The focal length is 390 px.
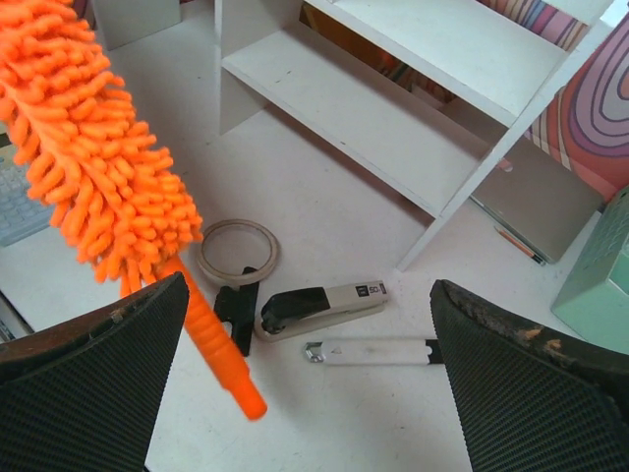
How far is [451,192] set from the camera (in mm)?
420

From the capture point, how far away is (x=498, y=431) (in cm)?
9.4

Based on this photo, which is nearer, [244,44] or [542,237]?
[244,44]

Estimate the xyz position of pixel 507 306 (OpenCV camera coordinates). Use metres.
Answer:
(0.253, 0.086, 0.504)

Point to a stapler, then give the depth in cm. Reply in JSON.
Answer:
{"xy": [319, 305], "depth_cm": 39.4}

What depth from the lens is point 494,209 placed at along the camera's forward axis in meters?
0.577

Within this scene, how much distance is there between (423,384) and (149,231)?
12.88 inches

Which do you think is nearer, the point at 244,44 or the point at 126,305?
the point at 126,305

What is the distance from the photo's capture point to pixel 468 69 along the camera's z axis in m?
0.319

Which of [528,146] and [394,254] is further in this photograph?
[528,146]

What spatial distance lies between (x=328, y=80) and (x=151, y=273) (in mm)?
332

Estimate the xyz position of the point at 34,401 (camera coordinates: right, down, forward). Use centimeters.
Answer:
(-5.0, 2.9, 7.0)

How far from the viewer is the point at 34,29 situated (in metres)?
0.244

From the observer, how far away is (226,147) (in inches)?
21.76

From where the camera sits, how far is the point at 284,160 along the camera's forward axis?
0.560m

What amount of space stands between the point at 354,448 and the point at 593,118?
25.30 inches

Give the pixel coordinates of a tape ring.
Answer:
[239,249]

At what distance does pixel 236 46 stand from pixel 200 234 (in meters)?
0.285

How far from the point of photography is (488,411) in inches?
3.87
